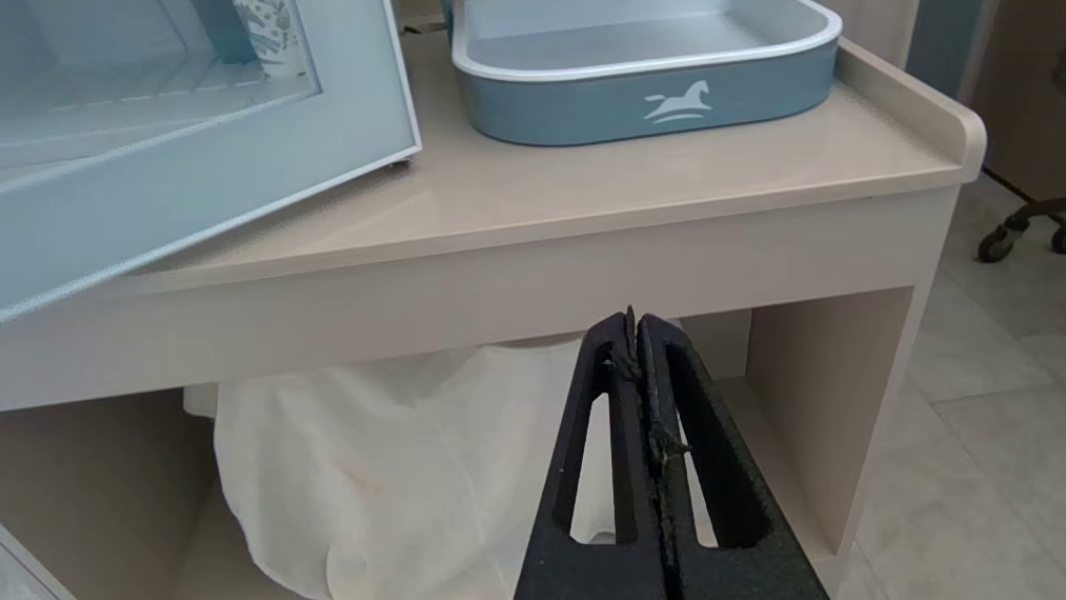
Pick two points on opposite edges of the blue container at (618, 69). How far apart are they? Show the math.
True size ≈ 31.5 cm
Opposite edges: (459, 69), (833, 69)
Size in the image = 833 - 459 = 374 px
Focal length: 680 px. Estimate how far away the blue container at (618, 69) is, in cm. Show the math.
Depth = focal length * true size / size in the image = 680 * 31.5 / 374 = 57.3 cm
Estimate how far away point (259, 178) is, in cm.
47.6
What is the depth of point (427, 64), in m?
0.745
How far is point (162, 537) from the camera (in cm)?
82.8
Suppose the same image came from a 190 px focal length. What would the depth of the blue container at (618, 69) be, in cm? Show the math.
Depth = focal length * true size / size in the image = 190 * 31.5 / 374 = 16.0 cm
